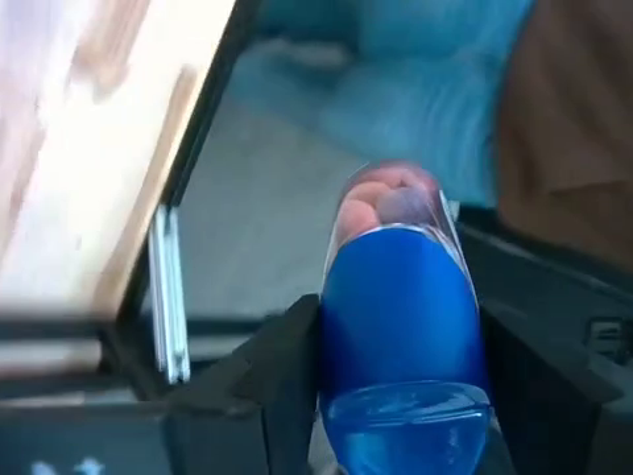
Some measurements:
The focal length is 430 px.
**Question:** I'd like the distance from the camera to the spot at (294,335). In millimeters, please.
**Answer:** It's 82 millimeters away.

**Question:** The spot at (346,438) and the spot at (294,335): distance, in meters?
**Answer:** Around 0.026 meters, point to point.

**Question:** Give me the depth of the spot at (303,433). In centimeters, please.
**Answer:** The spot at (303,433) sits about 8.3 centimeters away.

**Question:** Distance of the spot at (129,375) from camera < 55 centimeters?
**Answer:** Yes

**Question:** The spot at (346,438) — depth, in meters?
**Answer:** About 0.088 meters.

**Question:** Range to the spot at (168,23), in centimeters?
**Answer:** Somewhere near 35.1 centimeters.

